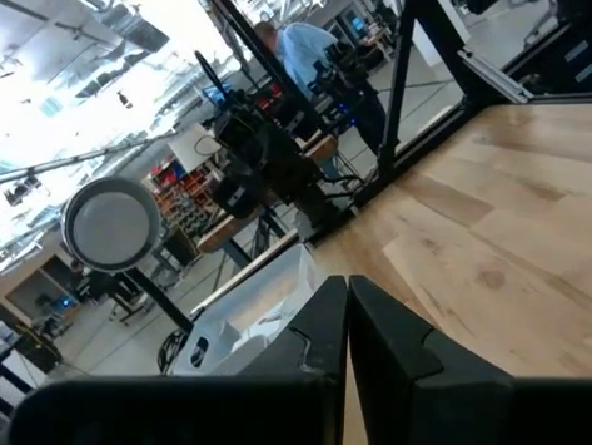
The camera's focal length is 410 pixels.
From the camera's viewpoint, the closer of the spot at pixel (391,288) and the spot at pixel (13,386) is the spot at pixel (391,288).
Relative to the camera, the spot at pixel (85,193) sits at a depth of 531mm.
From the viewpoint of this photo, the spot at pixel (456,73) is 693mm away.
Comparing the spot at pixel (417,222) with the spot at pixel (105,297), the nearer to the camera is the spot at pixel (417,222).
The depth of the spot at pixel (497,266) is 355mm.
The spot at pixel (456,73) lies at a distance from the spot at pixel (417,222) of about 330mm.
